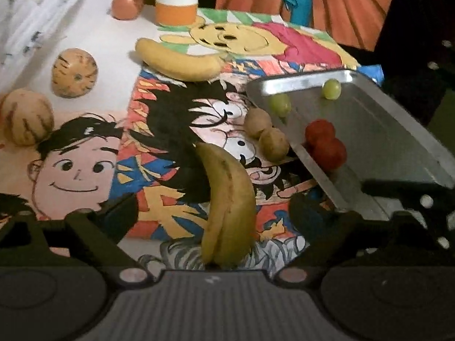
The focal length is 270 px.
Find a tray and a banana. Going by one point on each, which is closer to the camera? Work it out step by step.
Tray: pixel (387, 144), depth ≈ 26.4 cm
Banana: pixel (230, 231), depth ≈ 14.5 cm
Comparison: 14.5 < 26.4
Closer: banana
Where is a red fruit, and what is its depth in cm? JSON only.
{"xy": [320, 128], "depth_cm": 24.0}
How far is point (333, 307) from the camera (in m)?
0.04
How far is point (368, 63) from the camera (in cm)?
88.5
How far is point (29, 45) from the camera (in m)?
0.23
